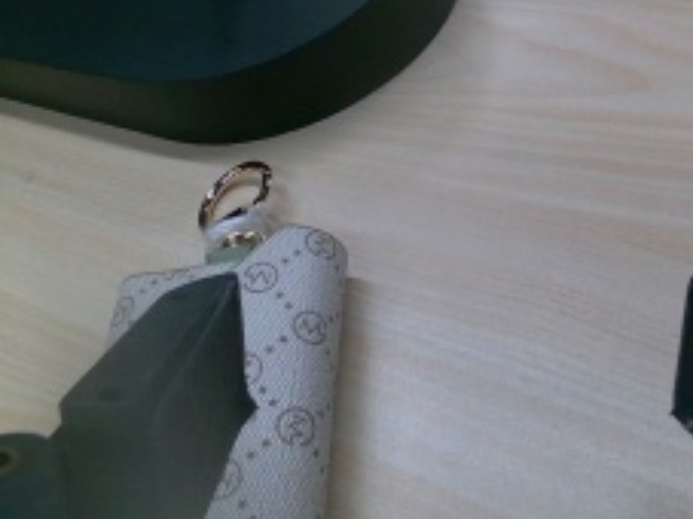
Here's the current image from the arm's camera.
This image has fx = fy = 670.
the spot at pixel (477, 10) depth (from camera):
0.233 m
the spot at pixel (276, 132) z distance from camera:
0.229 m
front-most of the spot at pixel (392, 1), the spot at pixel (581, 303):
the spot at pixel (581, 303)
the spot at pixel (53, 346) distance to camera:
0.209 m
